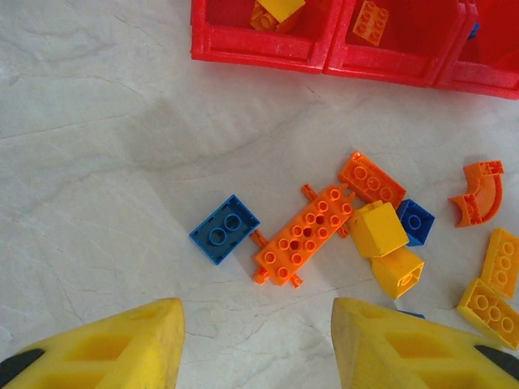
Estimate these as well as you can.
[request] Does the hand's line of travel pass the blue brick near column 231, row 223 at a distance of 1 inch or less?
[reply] no
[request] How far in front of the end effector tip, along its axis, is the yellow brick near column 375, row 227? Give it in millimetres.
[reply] 161 millimetres
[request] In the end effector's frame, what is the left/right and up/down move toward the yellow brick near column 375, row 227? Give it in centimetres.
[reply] right: 10.2 centimetres, down: 7.0 centimetres
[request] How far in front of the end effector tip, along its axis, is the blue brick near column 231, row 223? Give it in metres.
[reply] 0.150 metres
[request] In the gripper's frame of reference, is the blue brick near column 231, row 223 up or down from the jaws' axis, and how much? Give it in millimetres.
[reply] down: 59 millimetres
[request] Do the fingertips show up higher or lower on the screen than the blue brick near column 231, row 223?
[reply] lower
